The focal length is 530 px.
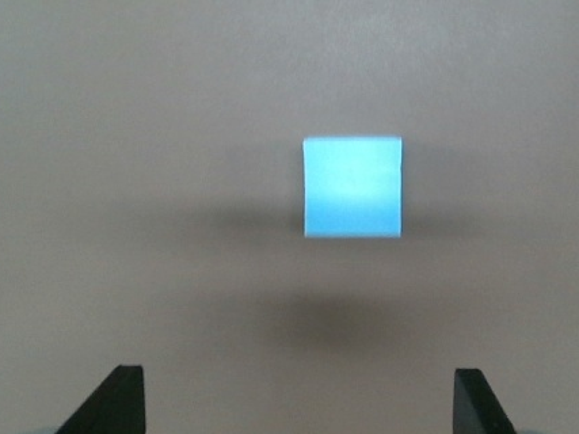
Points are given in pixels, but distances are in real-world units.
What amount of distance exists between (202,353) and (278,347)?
59 mm

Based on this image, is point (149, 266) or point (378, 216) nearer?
point (378, 216)

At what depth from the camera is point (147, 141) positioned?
0.39 metres

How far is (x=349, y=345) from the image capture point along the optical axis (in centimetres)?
40.4

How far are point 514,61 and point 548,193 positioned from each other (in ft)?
0.32

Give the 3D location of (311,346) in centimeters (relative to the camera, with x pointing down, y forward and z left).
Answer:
(9.8, 40.7, -1.7)

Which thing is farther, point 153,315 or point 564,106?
point 153,315

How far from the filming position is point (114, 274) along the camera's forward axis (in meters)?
0.41

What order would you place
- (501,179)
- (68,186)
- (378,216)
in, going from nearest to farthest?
(378,216) < (501,179) < (68,186)

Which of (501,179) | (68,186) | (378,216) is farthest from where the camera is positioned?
(68,186)

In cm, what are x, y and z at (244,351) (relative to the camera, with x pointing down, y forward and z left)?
(10.2, 41.3, 3.3)

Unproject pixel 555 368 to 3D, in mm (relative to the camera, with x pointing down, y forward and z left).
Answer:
(115, 390, -202)

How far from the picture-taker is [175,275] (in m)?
0.41

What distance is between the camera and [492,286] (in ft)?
1.26

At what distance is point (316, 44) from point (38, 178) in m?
0.23

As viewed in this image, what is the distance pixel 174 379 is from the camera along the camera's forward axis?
16.66 inches

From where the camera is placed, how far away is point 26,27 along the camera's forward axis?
383 millimetres

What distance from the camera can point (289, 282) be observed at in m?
0.40

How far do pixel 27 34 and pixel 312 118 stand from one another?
214 millimetres

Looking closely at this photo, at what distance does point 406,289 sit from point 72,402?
0.28 meters

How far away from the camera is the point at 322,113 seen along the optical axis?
373mm

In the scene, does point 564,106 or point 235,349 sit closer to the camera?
point 564,106

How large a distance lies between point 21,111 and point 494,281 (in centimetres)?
37.0
